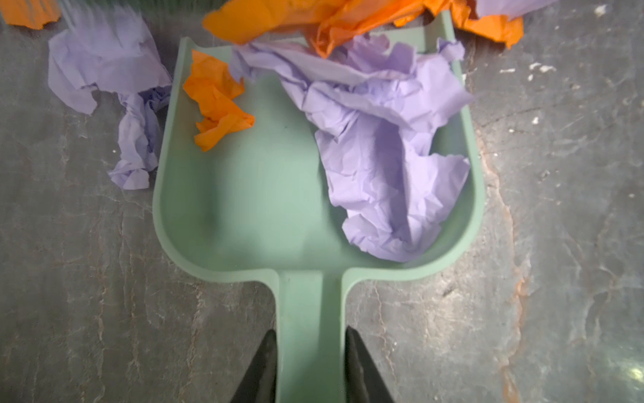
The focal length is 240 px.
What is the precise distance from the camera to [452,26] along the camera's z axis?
0.442 feet

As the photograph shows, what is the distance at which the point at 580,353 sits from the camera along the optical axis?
0.413ft

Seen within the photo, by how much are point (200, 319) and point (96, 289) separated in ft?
0.22

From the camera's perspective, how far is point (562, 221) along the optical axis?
129 millimetres

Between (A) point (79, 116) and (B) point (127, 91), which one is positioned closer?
(B) point (127, 91)

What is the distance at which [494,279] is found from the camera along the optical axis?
12.9 cm

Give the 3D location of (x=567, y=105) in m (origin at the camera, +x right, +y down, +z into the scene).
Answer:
(0.128, -0.047, 0.132)

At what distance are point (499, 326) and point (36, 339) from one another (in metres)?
0.27

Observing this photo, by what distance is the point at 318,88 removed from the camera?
9.7 centimetres

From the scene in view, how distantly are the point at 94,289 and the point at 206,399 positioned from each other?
92 mm

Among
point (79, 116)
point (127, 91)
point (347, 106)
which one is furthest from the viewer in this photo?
point (79, 116)

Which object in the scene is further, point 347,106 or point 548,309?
point 548,309

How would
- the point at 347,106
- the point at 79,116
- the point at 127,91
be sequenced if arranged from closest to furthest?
the point at 347,106
the point at 127,91
the point at 79,116

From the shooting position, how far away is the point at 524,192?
13.1 cm

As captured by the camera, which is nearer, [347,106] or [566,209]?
[347,106]

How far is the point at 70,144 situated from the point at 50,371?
0.430ft

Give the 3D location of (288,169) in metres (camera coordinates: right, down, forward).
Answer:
(-0.019, -0.016, 0.133)

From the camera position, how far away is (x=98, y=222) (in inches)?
5.61

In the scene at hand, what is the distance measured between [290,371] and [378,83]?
0.341 ft

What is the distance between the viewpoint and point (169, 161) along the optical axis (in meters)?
0.11

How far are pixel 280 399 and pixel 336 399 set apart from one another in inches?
0.69

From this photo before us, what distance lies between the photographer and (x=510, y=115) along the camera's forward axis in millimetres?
133

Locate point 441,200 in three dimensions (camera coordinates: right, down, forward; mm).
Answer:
(51, 0, 105)
